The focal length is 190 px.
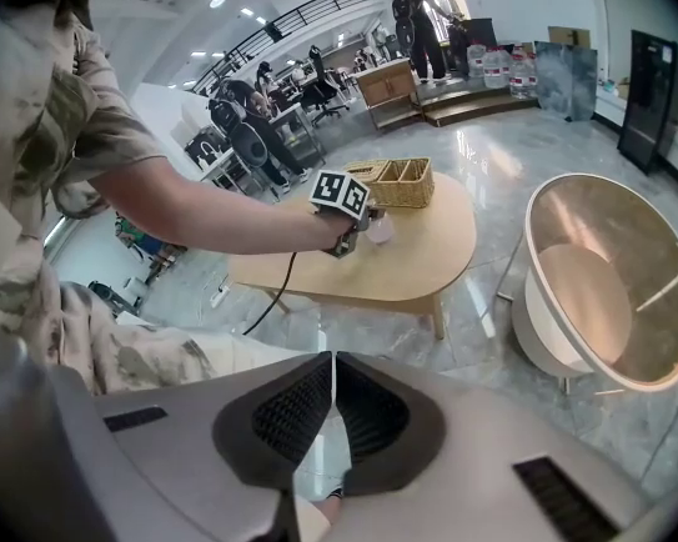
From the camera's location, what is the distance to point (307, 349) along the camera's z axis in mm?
1052

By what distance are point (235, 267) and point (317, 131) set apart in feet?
8.719

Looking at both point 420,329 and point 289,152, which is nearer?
point 420,329

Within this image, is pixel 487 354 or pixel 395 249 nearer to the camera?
pixel 395 249

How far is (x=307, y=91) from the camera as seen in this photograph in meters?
2.265

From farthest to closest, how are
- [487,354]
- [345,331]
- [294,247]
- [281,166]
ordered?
[281,166]
[345,331]
[487,354]
[294,247]

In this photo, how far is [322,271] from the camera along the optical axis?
58.6cm

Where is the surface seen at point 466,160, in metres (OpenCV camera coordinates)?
(1.080, -0.917, 1.272)

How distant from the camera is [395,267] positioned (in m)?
0.476

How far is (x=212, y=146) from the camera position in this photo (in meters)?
2.367

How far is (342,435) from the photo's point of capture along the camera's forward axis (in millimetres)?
757

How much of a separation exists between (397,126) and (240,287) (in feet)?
9.131

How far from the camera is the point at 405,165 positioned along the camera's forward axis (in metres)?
0.554

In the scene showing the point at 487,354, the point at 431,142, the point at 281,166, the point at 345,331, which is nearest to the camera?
the point at 487,354

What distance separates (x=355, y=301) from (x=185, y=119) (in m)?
5.487

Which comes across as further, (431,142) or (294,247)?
(431,142)

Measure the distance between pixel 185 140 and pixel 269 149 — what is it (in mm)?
2920

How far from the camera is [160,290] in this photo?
3.177 m

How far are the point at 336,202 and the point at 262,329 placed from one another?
4.076 feet

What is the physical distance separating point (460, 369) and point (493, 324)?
0.249 m

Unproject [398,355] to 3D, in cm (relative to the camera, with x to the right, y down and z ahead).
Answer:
(27.8, 39.2, 82.1)

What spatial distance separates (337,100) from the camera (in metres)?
2.671

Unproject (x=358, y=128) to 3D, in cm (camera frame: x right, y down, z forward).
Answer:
(31.0, -212.7, 238.5)
